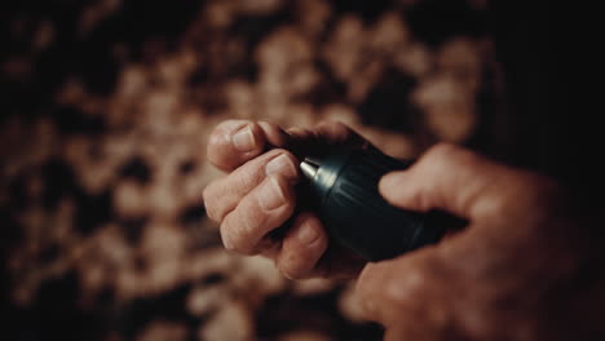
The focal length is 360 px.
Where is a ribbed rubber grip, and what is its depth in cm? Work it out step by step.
Location: (370, 208)
Endpoints: (326, 159), (406, 251)
Size in pixels = sqrt((406 - 326)^2 + (251 - 159)^2) = 122 px
Real size: about 5.0 cm
Depth = focal length * real size / size in pixels = 360 * 5.0 / 122 = 14.8 cm
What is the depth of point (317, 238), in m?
0.173
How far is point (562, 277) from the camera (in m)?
0.110
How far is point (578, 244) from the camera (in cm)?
11.1
